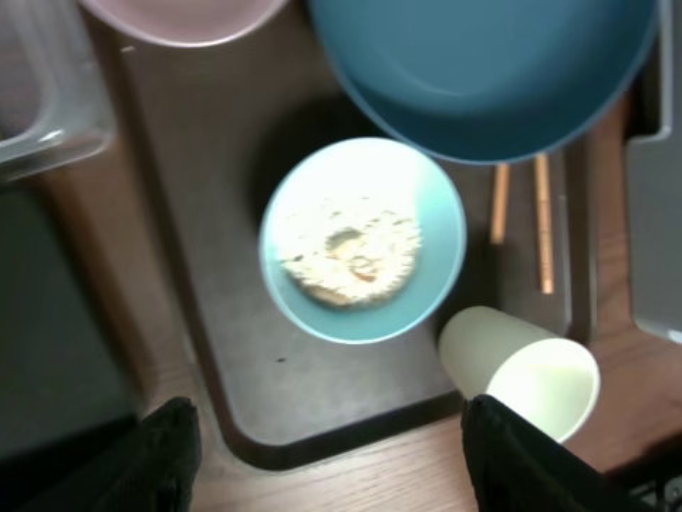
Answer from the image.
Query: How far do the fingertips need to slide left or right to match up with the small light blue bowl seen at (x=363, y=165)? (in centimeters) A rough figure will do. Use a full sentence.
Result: The arm's lateral step to align the jaws with the small light blue bowl seen at (x=363, y=165) is 2 centimeters to the right.
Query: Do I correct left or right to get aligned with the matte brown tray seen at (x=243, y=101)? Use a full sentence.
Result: The matte brown tray seen at (x=243, y=101) is positioned to the gripper's left.
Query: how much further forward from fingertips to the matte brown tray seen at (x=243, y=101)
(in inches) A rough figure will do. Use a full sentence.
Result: Along the gripper's pointing direction, the matte brown tray seen at (x=243, y=101) lies ahead of the fingertips by 9 inches.
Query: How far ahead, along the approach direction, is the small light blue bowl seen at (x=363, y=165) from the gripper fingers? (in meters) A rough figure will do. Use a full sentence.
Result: To be level with the small light blue bowl seen at (x=363, y=165), the gripper must still advance 0.20 meters.
